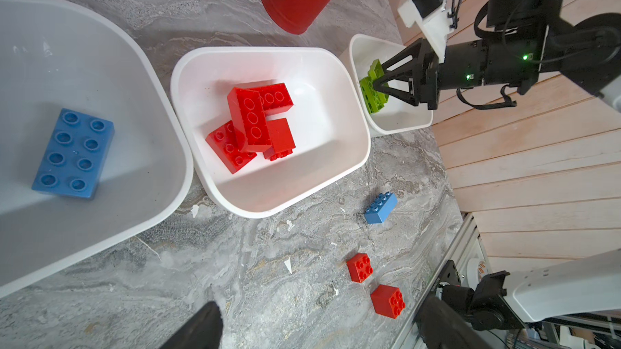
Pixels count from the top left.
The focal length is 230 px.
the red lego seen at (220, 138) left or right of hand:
left
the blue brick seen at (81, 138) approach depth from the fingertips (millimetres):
117
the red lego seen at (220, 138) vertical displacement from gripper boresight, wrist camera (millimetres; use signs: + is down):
-10
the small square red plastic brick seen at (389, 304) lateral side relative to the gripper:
right
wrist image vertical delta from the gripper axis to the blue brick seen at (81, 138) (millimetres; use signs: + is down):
-32
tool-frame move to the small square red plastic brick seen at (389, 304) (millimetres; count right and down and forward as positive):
102, 233, 171
